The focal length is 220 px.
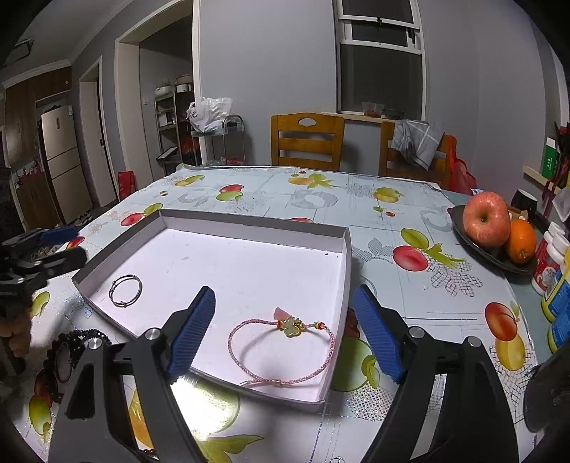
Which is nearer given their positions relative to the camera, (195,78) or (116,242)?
(116,242)

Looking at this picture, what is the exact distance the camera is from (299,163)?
3.901 feet

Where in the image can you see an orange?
[521, 240]

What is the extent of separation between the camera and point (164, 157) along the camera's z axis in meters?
2.188

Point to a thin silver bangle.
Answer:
[125,290]

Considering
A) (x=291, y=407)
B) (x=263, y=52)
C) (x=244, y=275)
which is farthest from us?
(x=263, y=52)

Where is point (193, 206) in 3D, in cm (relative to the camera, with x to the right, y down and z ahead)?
(-17.3, -5.3, 40.2)

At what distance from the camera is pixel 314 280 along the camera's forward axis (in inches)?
8.91

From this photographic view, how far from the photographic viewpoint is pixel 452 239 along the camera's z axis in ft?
0.918

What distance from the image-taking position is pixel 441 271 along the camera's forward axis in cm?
22.3

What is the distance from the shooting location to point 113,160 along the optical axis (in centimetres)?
188.7

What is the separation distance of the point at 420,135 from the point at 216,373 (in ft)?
3.879

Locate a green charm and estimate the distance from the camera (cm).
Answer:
[291, 327], 17.2 cm

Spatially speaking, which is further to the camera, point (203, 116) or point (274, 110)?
point (274, 110)

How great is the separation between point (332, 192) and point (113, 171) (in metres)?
2.723

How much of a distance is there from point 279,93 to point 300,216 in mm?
1101

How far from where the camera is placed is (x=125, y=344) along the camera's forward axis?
6.5 cm

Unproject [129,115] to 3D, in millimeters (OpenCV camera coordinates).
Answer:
(-1629, -1254, 1654)

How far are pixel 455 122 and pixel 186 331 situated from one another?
1466 millimetres

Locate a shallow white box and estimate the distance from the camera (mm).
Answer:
(256,228), 281 mm

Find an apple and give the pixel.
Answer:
(486,219)

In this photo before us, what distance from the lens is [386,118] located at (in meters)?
1.005
